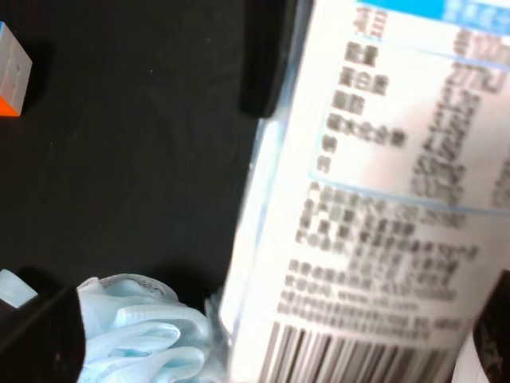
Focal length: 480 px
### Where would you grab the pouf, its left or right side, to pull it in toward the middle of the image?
right

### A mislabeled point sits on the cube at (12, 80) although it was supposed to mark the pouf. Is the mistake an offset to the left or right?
left

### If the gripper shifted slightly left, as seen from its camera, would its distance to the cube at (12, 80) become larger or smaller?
smaller

